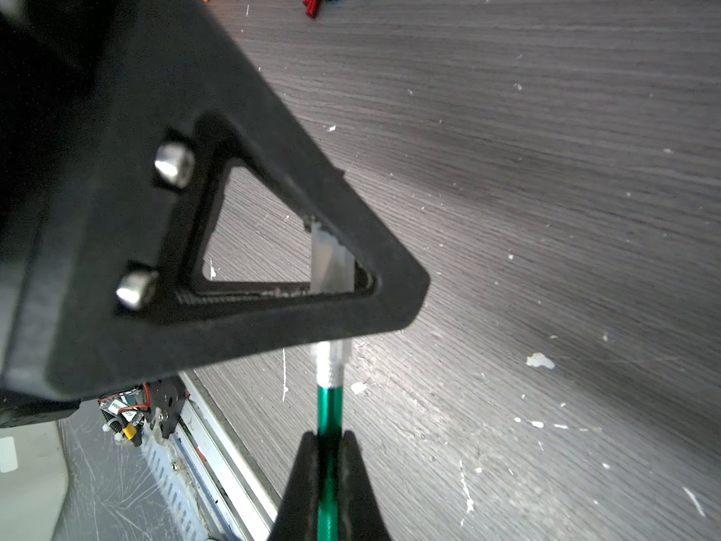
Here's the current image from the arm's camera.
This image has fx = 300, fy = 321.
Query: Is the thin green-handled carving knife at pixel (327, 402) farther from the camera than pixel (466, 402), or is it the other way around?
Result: Pixel (466, 402) is farther.
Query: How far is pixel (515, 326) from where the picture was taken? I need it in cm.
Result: Somewhere near 16.4 cm.
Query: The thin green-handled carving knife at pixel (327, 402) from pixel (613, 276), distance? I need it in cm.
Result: About 14.0 cm.
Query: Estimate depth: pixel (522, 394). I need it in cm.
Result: Approximately 16.0 cm.
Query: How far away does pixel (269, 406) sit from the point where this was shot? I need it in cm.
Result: It's about 25.0 cm away.
